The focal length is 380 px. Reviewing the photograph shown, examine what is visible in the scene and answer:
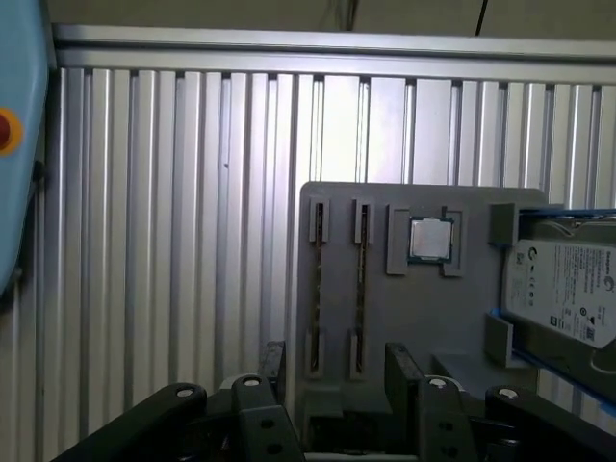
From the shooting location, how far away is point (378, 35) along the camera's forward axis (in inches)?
12.54

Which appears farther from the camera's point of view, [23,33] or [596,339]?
[23,33]

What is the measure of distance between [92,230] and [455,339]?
32.5 cm

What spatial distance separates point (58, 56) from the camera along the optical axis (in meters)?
0.323

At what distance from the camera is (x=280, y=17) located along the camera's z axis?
0.330m

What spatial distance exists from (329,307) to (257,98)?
0.616 ft

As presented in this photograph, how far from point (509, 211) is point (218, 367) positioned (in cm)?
26.9

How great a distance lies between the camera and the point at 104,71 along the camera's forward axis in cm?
32.3

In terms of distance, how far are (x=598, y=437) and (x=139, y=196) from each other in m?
0.330

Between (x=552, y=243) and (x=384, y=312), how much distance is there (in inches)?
5.32

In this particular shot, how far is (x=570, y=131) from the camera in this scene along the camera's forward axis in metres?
0.321

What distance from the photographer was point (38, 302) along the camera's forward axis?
1.088 feet

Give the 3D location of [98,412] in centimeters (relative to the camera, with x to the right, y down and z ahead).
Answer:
(-18.5, 15.7, 33.2)

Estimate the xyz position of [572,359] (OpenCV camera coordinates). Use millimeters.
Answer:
(163, 77, 233)

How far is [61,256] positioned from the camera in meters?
0.329

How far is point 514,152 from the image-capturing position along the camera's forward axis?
32.1 centimetres

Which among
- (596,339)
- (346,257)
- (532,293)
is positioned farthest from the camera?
(346,257)

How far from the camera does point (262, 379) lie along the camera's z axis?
4.31 inches

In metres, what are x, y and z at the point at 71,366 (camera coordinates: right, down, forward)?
(-0.209, 0.116, 0.332)

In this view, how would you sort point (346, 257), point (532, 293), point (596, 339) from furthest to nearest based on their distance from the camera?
point (346, 257), point (532, 293), point (596, 339)

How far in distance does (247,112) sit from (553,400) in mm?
366

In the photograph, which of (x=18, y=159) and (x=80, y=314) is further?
(x=80, y=314)

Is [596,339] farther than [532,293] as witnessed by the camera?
No
